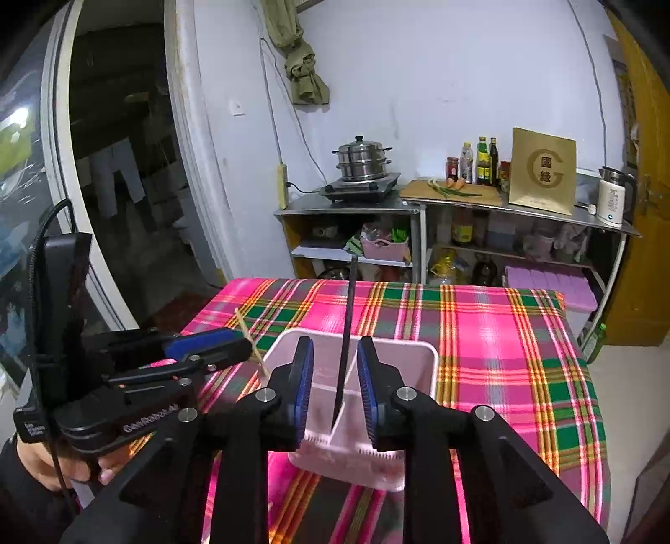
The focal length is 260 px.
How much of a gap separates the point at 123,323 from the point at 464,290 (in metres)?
1.13

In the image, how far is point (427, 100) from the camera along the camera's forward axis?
106.2 centimetres

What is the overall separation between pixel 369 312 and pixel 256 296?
0.27 m

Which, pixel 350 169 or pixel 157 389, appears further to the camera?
pixel 350 169

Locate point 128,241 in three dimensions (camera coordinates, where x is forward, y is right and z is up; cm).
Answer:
(201.1, -210.9, 40.3)

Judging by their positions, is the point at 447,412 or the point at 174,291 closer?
the point at 447,412

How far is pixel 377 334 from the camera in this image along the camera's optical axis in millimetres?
420

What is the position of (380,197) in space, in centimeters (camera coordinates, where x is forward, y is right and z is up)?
(108.7, 20.7, 36.7)

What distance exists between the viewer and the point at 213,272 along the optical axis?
1.87 metres

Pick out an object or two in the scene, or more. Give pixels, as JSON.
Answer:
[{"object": "black chopstick", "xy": [349, 318]}]

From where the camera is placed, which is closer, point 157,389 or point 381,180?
point 157,389

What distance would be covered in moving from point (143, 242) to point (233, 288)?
2387 mm

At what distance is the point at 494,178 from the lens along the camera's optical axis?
108.1 cm

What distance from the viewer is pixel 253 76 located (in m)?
0.95

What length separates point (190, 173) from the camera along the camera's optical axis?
1.01m

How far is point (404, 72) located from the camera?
3.337 feet

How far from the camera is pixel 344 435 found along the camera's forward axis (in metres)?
0.19

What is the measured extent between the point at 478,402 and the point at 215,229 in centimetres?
119.0
